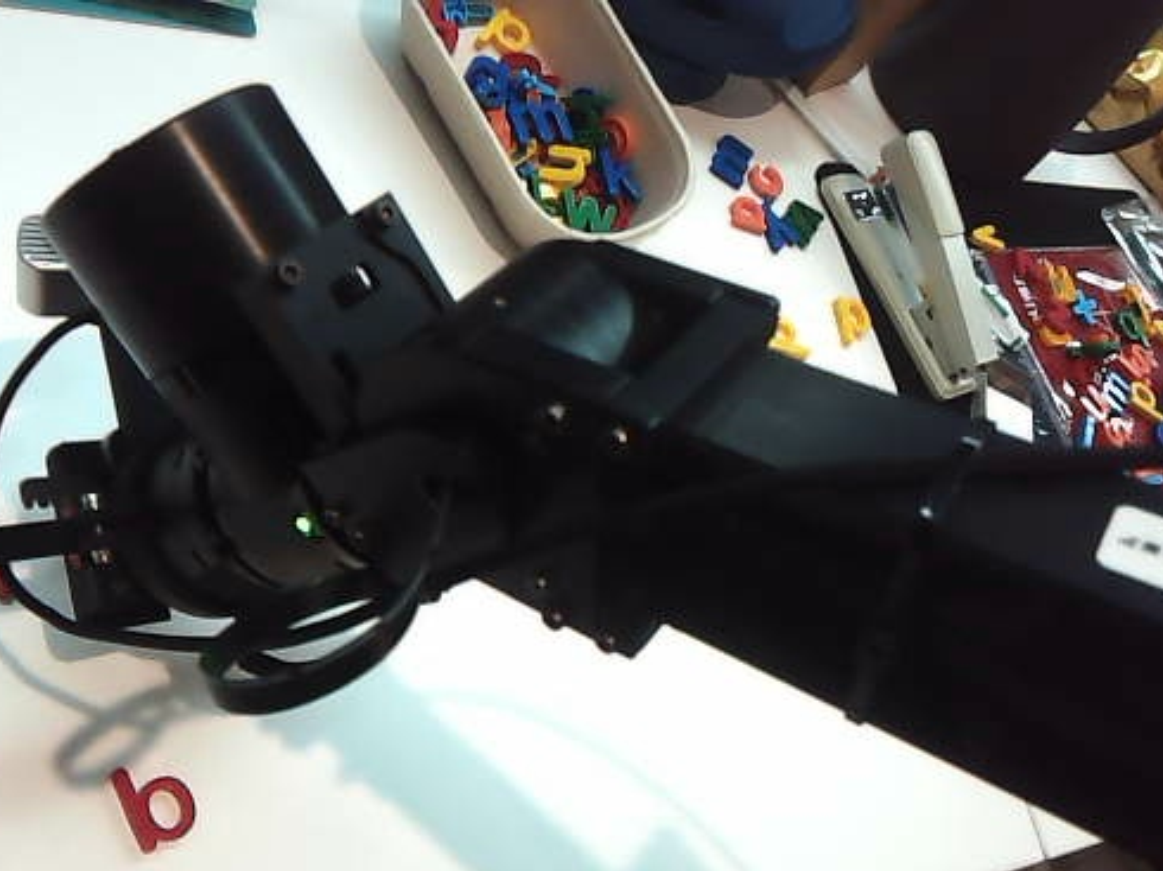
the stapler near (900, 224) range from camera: 0.685m
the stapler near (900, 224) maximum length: 0.146m
